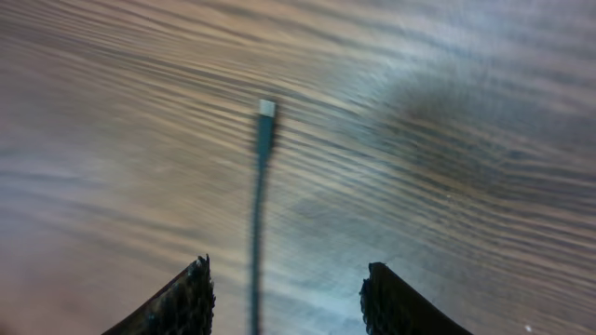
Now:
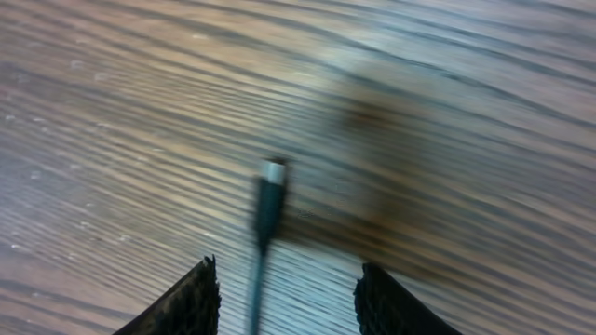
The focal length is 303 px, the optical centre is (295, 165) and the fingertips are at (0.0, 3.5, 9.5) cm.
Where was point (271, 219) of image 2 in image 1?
[266, 144]
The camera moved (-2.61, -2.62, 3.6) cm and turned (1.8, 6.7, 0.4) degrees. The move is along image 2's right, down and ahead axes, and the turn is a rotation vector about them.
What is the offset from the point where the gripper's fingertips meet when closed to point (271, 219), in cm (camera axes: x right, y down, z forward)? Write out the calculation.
Match in image 1: (266, 144)
Lens distortion: small
With the camera's turn undone = (266, 144) rotated by (-1.8, -6.7, -0.4) degrees = (230, 154)
Shift in y = 154 - 219 = -65 px
Pixels from centre = 154 - 165 = -11 px
Depth = (focal length × move down - pixels from centre × move ahead) / shift = (303 × (-2.62) - (-11) × 3.6) / (-65) = (-793.86 - (-39.6)) / (-65) = -754.26 / (-65) = 11.6 cm
Right of the camera = (x - centre x) × depth / focal length = (271 - 295) × 11.6 / 303 = -0.9 cm
Down from the camera = (y - centre y) × depth / focal length = (219 - 165) × 11.6 / 303 = 2.1 cm
Offset = (right, down, depth) - fingertips = (-0.9, 2.1, 11.6) - (0.0, 3.5, 9.5) = (-0.9, -1.4, 2.1) cm
Between the fingers? no
